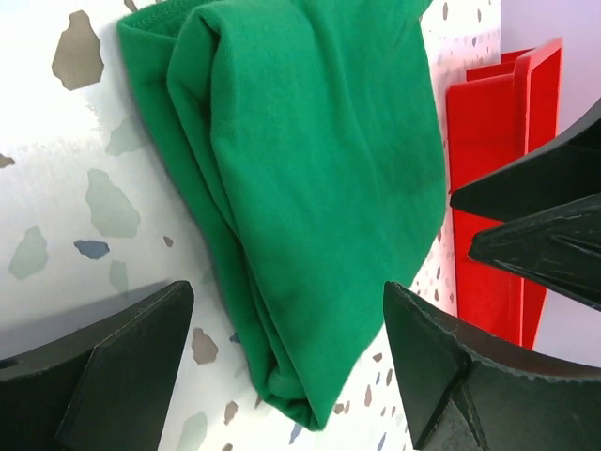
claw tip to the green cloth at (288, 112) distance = 71 millimetres.
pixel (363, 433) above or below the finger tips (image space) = Below.
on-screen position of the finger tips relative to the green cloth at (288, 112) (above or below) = Below.
